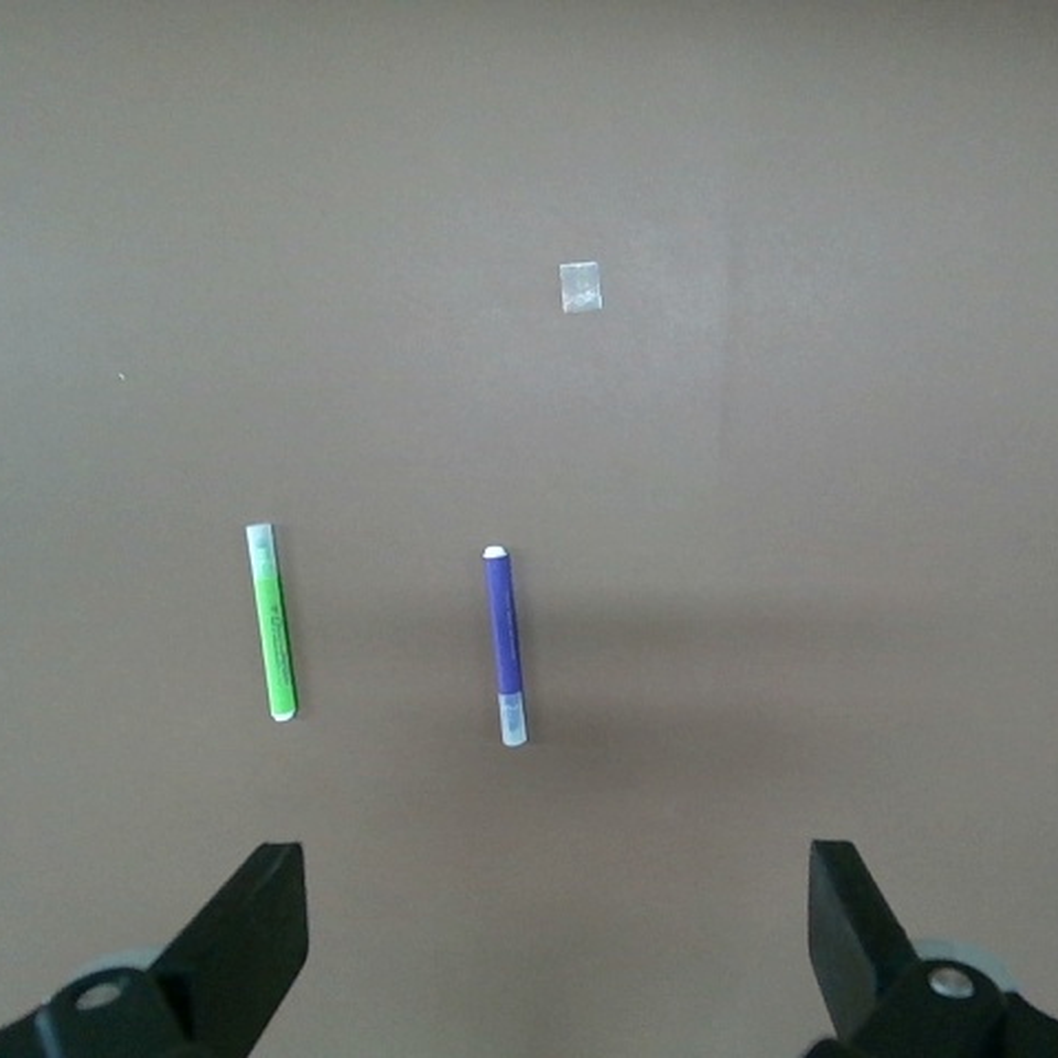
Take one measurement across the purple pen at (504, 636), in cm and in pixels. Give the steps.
True size ≈ 13.4 cm
Edge pixels: (495, 547), (515, 746)
Size in pixels = √((515 − 495)² + (746 − 547)²) = 200 px
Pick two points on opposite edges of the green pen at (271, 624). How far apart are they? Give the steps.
True size ≈ 13.1 cm
Edge pixels: (258, 526), (285, 720)
Size in pixels = √((285 − 258)² + (720 − 526)²) = 196 px
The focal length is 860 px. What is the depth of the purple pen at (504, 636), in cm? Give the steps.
Distance = focal length × true size / size in pixels = 860 × 13.4 / 200 = 57.6 cm
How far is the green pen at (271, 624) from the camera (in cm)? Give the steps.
Distance = focal length × true size / size in pixels = 860 × 13.1 / 196 = 57.5 cm
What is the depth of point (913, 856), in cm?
57.6
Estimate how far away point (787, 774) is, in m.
0.571
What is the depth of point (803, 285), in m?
0.531
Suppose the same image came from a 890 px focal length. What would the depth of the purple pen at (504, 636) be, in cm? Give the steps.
Distance = focal length × true size / size in pixels = 890 × 13.4 / 200 = 59.6 cm
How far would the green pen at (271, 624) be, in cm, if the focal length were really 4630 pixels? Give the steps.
Distance = focal length × true size / size in pixels = 4630 × 13.1 / 196 = 309.5 cm
